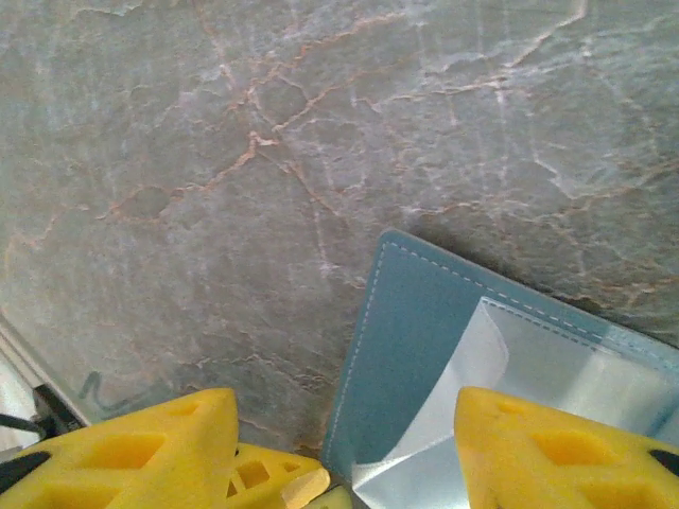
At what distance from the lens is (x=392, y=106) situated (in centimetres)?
11.5

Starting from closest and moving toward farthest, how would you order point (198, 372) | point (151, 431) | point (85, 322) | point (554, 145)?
point (151, 431) → point (554, 145) → point (198, 372) → point (85, 322)

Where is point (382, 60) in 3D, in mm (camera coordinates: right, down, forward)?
(11, -52, 114)

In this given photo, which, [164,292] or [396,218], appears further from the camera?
[164,292]

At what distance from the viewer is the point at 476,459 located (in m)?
0.08

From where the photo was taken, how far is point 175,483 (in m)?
0.06

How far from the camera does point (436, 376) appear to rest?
0.12 metres

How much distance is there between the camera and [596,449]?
0.07m

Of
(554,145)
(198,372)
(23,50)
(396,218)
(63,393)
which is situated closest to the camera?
(554,145)

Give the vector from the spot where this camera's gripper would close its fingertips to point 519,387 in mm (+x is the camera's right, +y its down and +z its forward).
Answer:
(44, 0, 12)

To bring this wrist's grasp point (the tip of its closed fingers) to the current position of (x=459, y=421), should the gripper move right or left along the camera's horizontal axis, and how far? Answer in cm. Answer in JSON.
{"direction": "right", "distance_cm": 2.5}

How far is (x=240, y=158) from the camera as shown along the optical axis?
0.516 feet

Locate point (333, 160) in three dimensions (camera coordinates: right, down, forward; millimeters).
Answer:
(-3, -29, 131)

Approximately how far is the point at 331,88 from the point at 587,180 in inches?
2.96

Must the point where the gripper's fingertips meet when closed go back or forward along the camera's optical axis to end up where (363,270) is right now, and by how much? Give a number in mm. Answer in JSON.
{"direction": "forward", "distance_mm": 40}

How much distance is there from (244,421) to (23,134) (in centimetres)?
25.8

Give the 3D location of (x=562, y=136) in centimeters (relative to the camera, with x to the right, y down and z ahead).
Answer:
(4.9, -2.6, 9.1)

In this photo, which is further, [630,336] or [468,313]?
[468,313]

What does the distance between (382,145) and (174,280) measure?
0.14 meters

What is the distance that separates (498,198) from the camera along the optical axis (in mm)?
103

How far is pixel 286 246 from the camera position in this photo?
0.15 m

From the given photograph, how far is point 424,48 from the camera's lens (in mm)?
106

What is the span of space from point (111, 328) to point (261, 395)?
14.5cm

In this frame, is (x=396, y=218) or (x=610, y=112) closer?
(x=610, y=112)

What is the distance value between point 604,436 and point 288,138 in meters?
0.12

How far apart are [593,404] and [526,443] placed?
0.135ft

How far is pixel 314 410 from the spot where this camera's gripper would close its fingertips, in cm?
7.7
